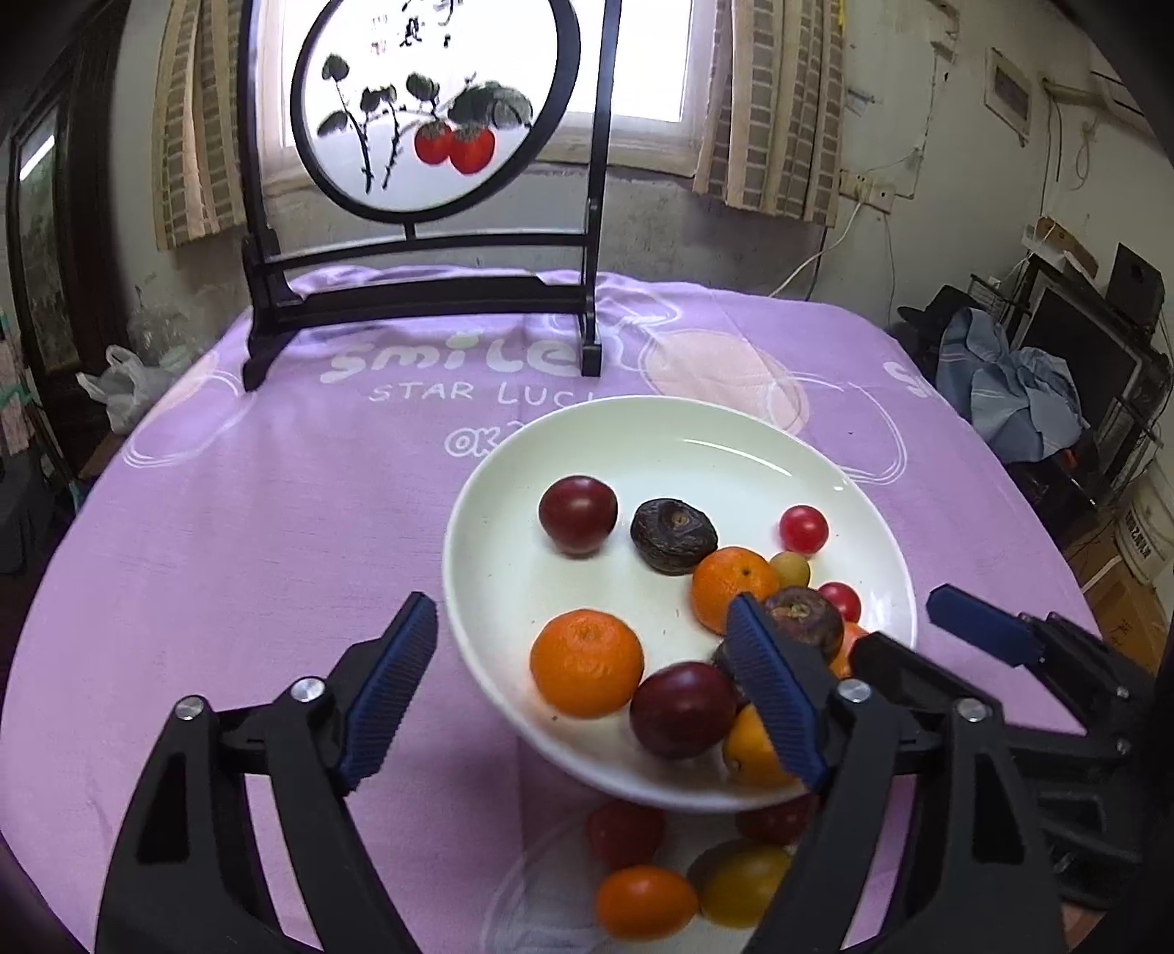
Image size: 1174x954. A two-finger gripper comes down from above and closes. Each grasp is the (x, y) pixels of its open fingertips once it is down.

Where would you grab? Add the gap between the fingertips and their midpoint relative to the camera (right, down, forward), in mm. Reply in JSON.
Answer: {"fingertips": [[515, 542], [633, 511]], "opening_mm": 69, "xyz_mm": [-2, 24, 243]}

